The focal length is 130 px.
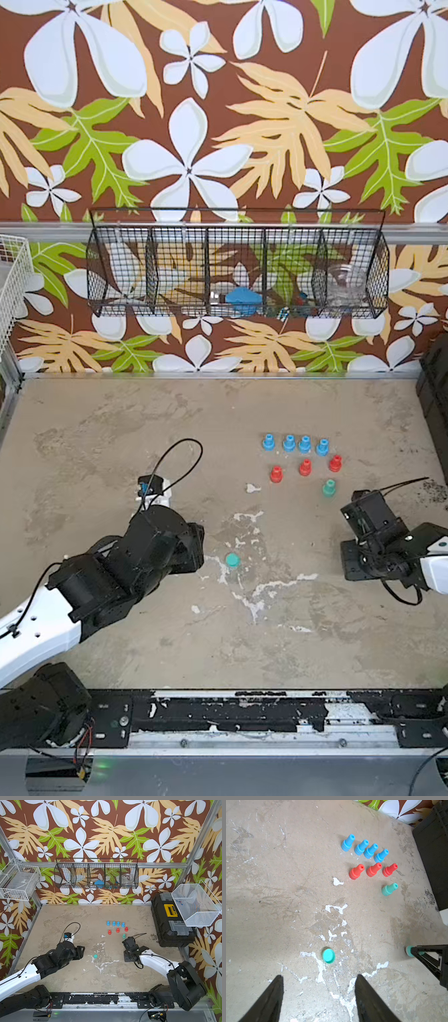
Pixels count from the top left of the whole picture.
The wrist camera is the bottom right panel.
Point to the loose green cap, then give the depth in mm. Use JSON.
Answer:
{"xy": [328, 955], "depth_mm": 254}

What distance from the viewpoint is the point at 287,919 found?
0.771 feet

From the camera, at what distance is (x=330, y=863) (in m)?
0.329

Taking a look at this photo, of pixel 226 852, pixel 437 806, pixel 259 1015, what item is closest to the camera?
pixel 259 1015

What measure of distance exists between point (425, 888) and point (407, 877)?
9.1 cm

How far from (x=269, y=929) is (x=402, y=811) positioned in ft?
2.341

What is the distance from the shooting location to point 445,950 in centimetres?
27.5

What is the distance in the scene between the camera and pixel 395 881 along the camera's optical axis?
44.3 cm

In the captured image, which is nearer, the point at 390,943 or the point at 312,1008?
the point at 312,1008

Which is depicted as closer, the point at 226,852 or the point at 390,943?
the point at 226,852

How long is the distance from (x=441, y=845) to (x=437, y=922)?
0.258m

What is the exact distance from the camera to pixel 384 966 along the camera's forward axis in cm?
32.0

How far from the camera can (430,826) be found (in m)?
0.544

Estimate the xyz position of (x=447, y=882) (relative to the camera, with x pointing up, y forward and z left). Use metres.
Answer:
(0.091, 0.492, -0.372)

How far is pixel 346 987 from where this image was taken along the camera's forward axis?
10.12 inches

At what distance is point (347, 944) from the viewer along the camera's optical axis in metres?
0.286

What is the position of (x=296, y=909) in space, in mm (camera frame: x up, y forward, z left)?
(3, 250, 82)

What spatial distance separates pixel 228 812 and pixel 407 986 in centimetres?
54.2
